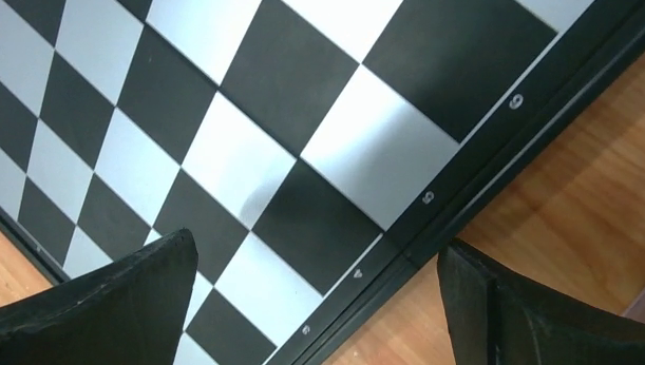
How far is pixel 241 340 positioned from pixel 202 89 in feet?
0.350

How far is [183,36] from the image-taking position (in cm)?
15.6

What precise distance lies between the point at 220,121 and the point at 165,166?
3.4cm

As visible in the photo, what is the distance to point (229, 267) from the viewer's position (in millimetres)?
184

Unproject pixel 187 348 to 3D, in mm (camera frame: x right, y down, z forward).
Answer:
(-63, 77, 210)

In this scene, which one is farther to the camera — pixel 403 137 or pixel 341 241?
pixel 341 241

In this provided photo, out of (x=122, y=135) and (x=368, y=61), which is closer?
(x=368, y=61)

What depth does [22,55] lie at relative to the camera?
0.631 ft

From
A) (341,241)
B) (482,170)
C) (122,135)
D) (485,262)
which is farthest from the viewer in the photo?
(122,135)

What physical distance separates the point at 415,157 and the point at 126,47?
0.370ft

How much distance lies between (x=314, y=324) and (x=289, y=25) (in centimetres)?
11.0

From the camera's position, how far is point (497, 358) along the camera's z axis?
9.3 cm

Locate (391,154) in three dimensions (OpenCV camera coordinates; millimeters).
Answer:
(22, -9, 142)

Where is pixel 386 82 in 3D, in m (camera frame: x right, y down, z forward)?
(0.019, -0.030, 0.135)

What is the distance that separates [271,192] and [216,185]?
2.4 centimetres

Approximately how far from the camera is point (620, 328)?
0.228ft

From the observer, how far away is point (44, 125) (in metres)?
0.201

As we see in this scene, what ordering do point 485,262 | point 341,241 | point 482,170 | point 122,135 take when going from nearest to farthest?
1. point 485,262
2. point 482,170
3. point 341,241
4. point 122,135

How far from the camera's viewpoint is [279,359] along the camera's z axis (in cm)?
19.0

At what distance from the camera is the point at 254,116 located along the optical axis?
6.15 inches

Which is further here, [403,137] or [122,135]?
[122,135]

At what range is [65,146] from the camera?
0.200 meters

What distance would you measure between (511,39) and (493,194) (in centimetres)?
4.4
